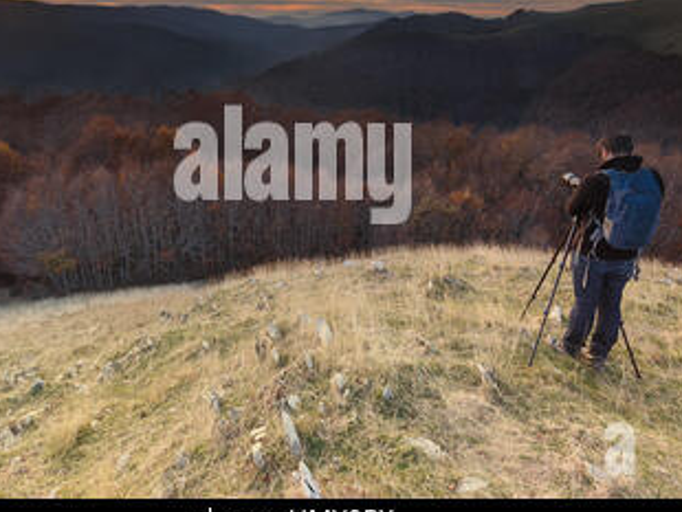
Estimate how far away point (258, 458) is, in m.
5.031
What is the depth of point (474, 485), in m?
4.586
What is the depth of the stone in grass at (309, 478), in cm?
460.5
